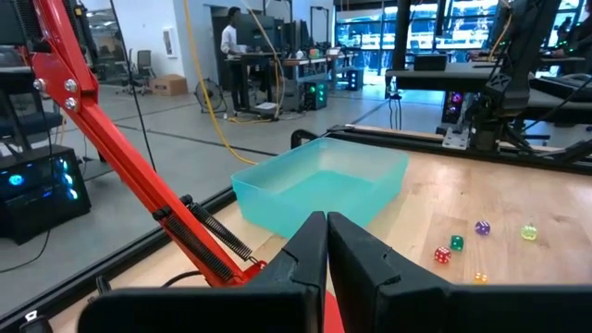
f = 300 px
Distance the end effector must still advance to draw level with the purple die at (482, 227)? Answer in cm.
Answer: approximately 25.5 centimeters
Distance the end effector must still advance to draw level with the red die at (442, 254)? Answer in cm.
Answer: approximately 20.2 centimeters
Where do I need to move, side to side and up and down, to be pointing at the red die at (442, 254)? Answer in cm.
Answer: 16.0 centimeters to the right, 16.1 centimeters down
